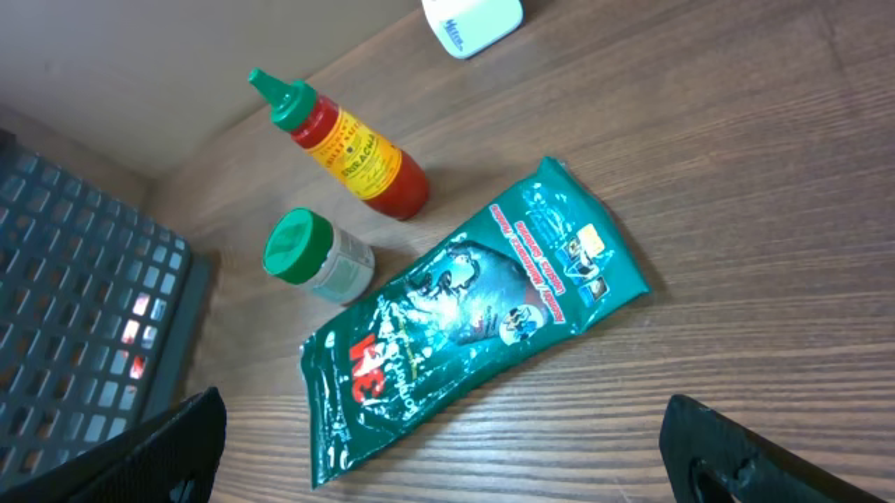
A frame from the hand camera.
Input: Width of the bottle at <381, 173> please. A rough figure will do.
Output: around 0.05 meters
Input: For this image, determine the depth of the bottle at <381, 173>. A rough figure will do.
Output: around 0.39 meters
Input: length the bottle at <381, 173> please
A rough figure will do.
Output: around 0.18 meters
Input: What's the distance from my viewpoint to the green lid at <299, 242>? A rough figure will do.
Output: around 0.38 meters
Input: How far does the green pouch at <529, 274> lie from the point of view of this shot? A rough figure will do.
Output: around 0.32 meters
